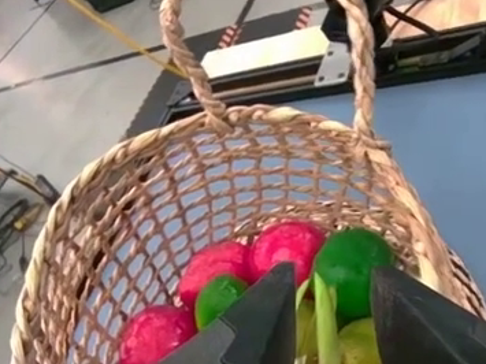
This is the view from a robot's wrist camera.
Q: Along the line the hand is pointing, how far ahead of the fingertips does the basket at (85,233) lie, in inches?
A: 8.0 in from the fingertips.
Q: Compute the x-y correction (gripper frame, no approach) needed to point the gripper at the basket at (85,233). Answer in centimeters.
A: It's 16.3 cm to the left and 7.2 cm down in the gripper's frame.
